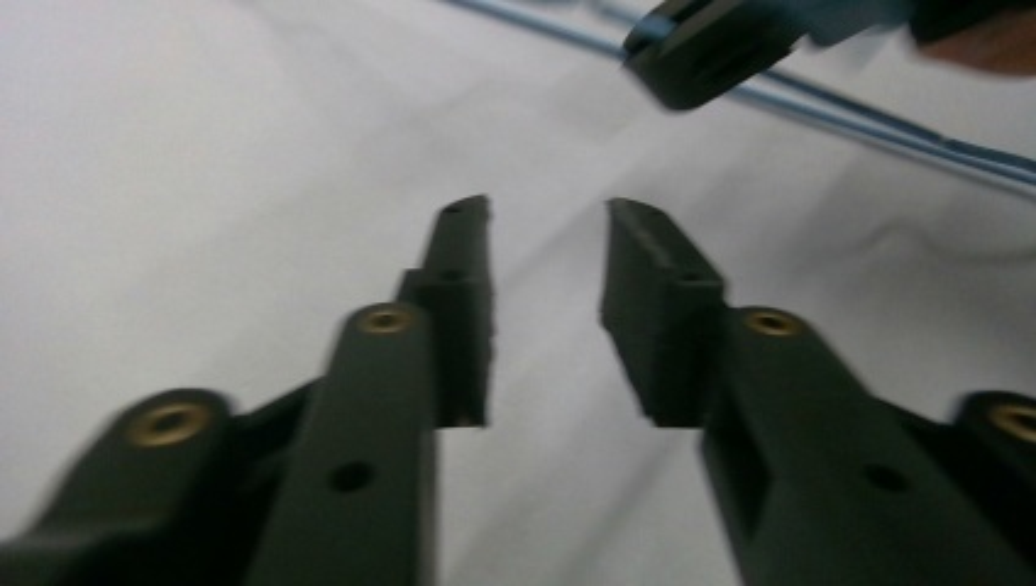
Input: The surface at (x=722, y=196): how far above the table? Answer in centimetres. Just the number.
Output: 0.0
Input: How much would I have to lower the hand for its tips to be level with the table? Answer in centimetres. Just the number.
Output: 6.1
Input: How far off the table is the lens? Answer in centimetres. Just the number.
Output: 15.2
